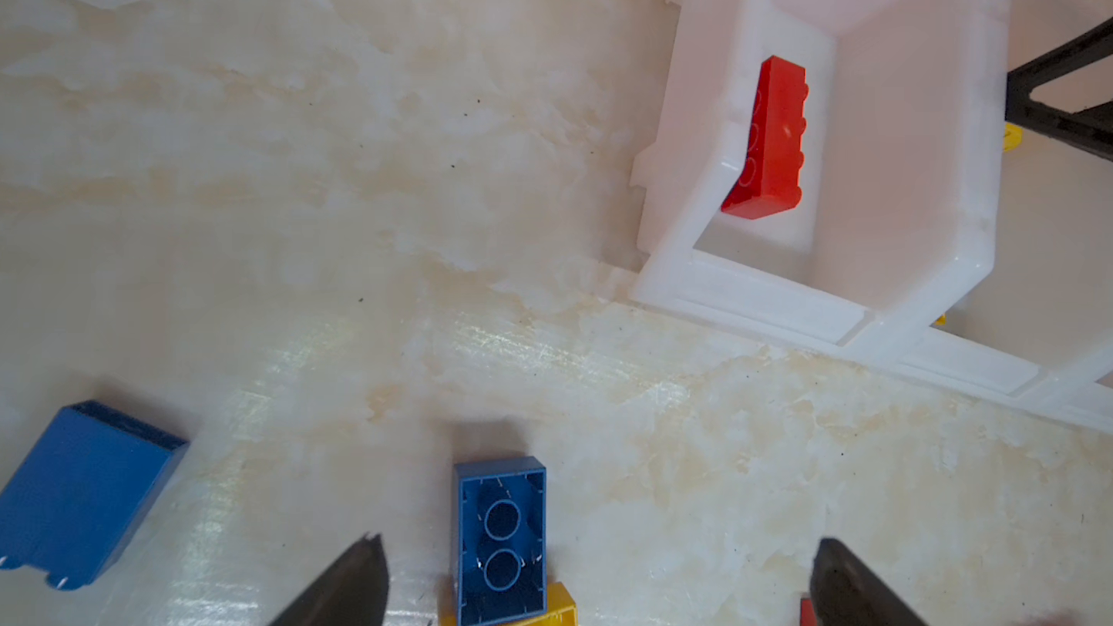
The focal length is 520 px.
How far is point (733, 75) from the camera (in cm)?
17.4
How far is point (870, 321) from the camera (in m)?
0.23
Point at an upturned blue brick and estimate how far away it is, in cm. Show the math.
Pixel: (502, 541)
Endpoints: (456, 545), (545, 543)
Size in the image = √((545 - 456)² + (545 - 543)²) = 89 px
True size ≈ 3.2 cm
Distance = focal length · true size / size in the image = 520 · 3.2 / 89 = 18.7 cm
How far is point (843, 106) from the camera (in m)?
0.28
